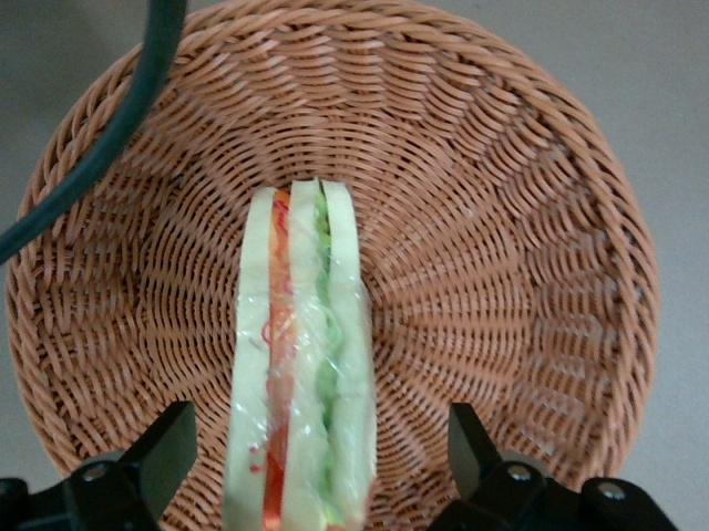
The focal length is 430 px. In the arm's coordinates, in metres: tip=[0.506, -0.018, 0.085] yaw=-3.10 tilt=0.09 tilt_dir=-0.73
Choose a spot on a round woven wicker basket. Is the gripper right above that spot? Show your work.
Round woven wicker basket: pixel (520, 221)
Where the gripper would land: (325, 408)
Error right in the picture ≈ 0.092 m
Error up in the picture ≈ 0.070 m
Picture right, in the arm's axes = (cos(yaw), sin(yaw)) = (cos(-3.10), sin(-3.10)) = (-0.999, -0.042)
Picture up, in the arm's axes = (-sin(yaw), cos(yaw)) = (0.042, -0.999)
Move = error right · picture right + error up · picture up = 0.092 · (-0.999, -0.042) + 0.070 · (0.042, -0.999) = (-0.089, -0.074) m
New position = tip + move = (0.506, -0.018) + (-0.089, -0.074) = (0.417, -0.092) m
Distance to move = √((-0.089)² + (-0.074)²) = 0.116 m
Lined up (within 0.02 m)? 0.116 ≥ 0.02, so no
